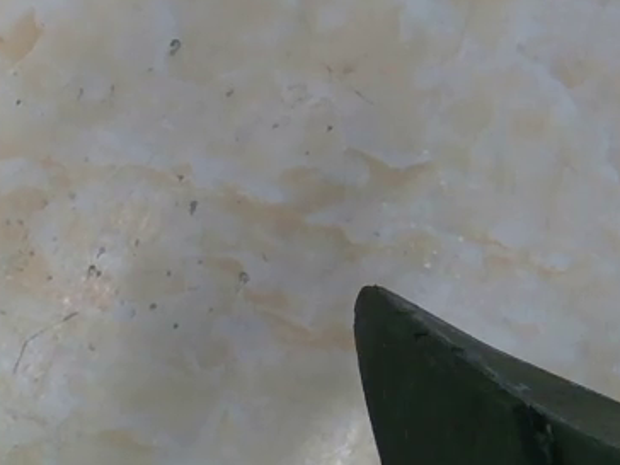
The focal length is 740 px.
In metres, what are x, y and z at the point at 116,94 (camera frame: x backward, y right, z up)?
(-0.251, -0.068, 0.049)

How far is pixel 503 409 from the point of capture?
0.317 feet

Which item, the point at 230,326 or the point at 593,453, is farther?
the point at 230,326

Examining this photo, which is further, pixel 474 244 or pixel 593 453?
pixel 474 244

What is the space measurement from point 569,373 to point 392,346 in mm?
143

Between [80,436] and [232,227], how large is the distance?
0.090m

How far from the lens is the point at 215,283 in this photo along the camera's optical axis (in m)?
0.251

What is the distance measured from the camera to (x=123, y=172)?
0.822 ft

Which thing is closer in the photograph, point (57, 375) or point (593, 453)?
point (593, 453)

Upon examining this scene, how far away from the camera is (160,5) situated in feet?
0.828

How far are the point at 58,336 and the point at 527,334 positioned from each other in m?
0.155

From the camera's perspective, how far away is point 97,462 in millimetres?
247

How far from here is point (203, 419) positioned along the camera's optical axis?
0.820 ft

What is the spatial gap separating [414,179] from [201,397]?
0.102 metres

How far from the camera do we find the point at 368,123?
0.256 metres

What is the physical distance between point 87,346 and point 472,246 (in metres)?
0.133

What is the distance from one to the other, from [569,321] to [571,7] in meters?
0.102

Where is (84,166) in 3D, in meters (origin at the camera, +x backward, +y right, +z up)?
(-0.249, -0.079, 0.023)

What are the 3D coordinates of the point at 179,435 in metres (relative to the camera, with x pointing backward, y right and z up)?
(-0.249, -0.045, -0.069)

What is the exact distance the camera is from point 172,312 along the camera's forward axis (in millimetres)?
250

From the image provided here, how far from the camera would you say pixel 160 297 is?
25.0cm
